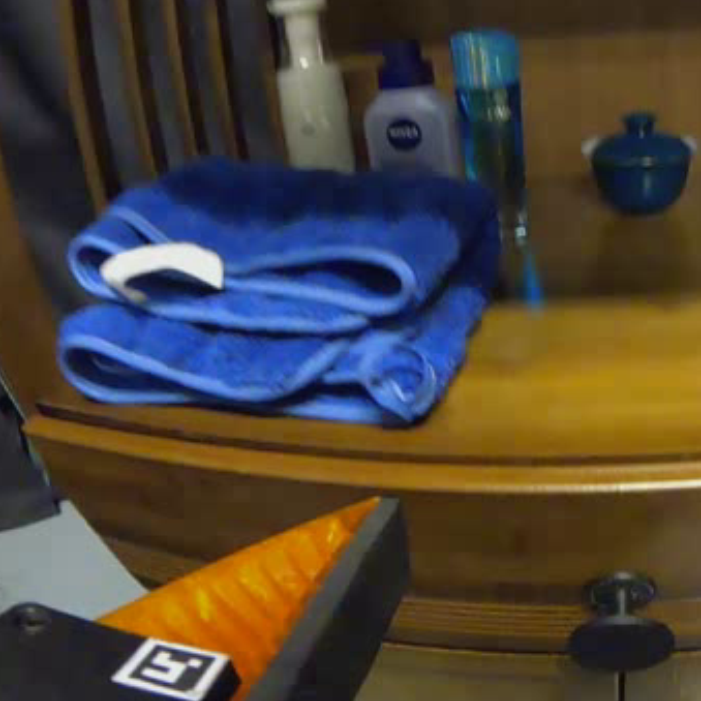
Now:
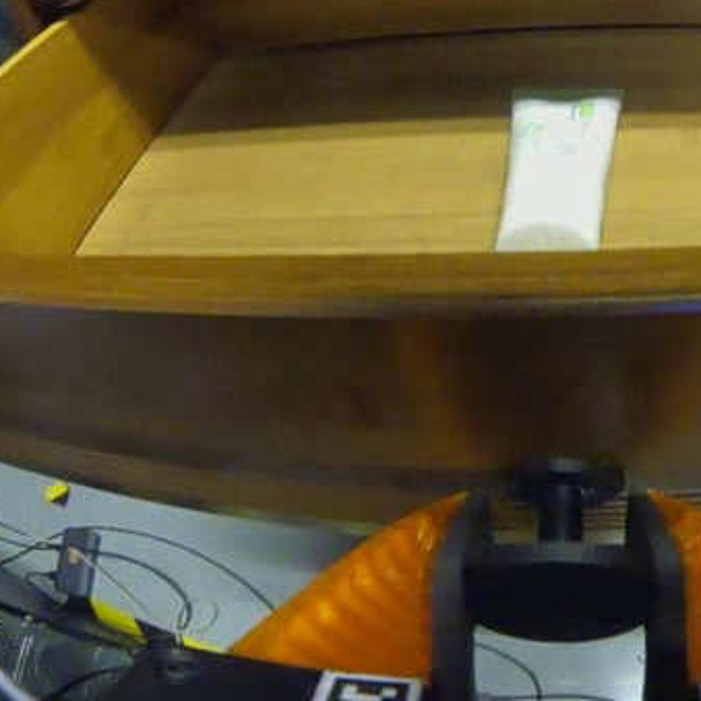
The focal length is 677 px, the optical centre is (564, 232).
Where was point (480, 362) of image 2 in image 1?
moved
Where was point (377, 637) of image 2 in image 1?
on the gripper
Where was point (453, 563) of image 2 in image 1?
on the gripper
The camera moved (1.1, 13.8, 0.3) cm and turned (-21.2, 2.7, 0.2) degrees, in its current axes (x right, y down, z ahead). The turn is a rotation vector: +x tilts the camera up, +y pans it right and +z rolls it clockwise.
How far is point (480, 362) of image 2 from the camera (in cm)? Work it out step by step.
In image 1: it moved, so can't triangulate
Depth ~ 10.9 cm
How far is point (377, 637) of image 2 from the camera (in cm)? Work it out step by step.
In image 1: it moves with the camera, so can't triangulate
Depth ~ 7.9 cm
